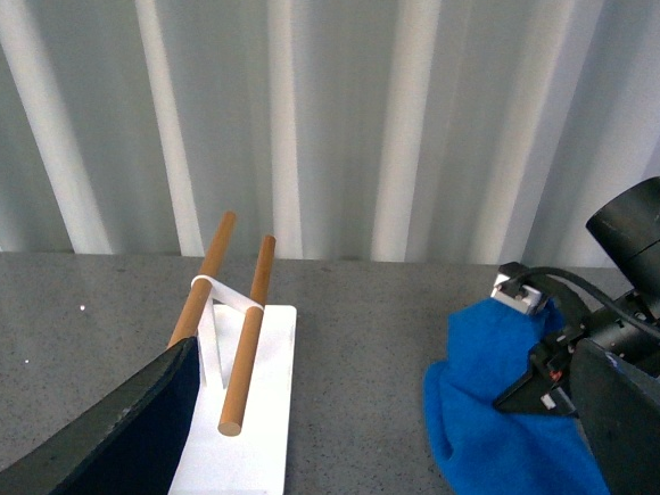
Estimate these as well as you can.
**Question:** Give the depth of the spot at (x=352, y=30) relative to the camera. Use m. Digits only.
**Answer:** 0.532

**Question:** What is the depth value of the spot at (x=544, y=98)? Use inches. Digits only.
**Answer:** 21.0

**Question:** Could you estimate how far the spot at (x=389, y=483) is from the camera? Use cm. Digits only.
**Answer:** 36.3

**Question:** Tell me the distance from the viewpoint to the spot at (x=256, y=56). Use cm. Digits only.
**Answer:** 55.9

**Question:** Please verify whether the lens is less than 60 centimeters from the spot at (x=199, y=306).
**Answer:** yep

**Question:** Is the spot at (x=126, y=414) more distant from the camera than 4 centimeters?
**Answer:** yep

